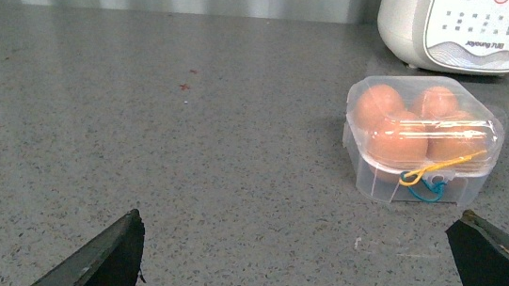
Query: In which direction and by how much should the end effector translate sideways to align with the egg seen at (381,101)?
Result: Best guess: 8.3 centimeters to the right.
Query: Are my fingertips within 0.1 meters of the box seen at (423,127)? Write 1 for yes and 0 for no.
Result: 0
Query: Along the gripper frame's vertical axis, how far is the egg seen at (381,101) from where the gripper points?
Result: Shift 4.6 centimeters down.
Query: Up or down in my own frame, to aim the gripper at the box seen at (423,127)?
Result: Move down.
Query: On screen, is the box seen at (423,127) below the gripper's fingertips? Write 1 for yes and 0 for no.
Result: 0.
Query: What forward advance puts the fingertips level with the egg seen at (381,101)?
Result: 19.0 centimeters more.
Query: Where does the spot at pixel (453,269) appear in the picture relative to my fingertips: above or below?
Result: In the picture, the spot at pixel (453,269) is below the fingertips.
